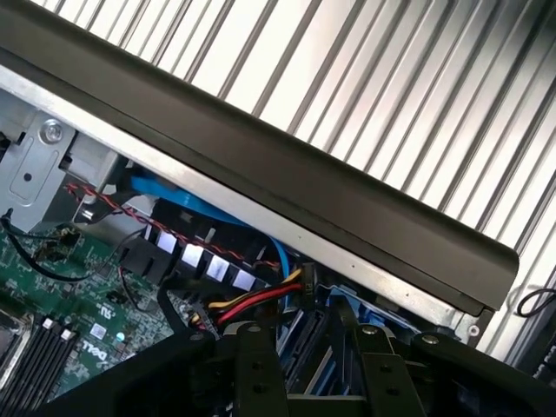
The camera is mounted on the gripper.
Euclidean distance the disk at [320, 351] to the green Dell motherboard at [78, 305]: 26.3 centimetres
the spot at [100, 217] observed depth: 19.3 centimetres
range the spot at [394, 167] to the spot at [100, 217]: 26.3 centimetres
farther target (the disk at [320, 351], the green Dell motherboard at [78, 305]): the green Dell motherboard
the spot at [187, 76] camera depth: 35.1 centimetres
